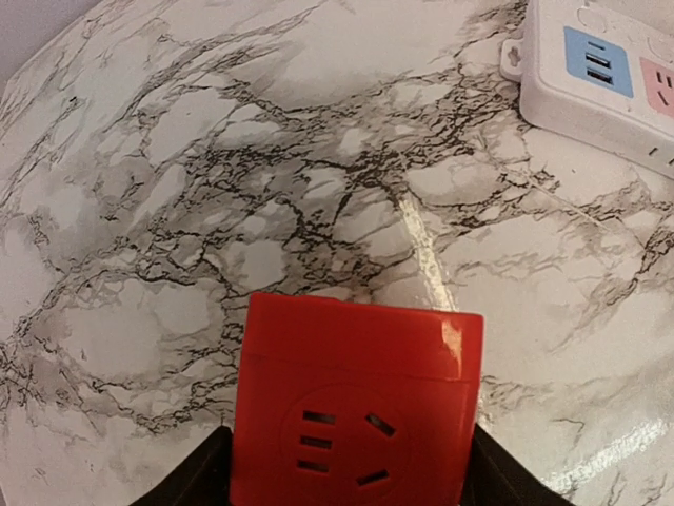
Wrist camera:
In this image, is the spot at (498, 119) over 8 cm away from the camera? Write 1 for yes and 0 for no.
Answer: 1
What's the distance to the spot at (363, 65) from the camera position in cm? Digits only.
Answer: 16.4
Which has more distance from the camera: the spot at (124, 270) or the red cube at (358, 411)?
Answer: spot at (124, 270)
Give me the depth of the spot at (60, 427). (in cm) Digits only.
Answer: 15.4
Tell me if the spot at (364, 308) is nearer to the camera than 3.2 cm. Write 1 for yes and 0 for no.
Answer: 0
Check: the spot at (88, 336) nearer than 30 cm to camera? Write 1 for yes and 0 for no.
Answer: 1
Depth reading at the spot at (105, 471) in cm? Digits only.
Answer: 14.3
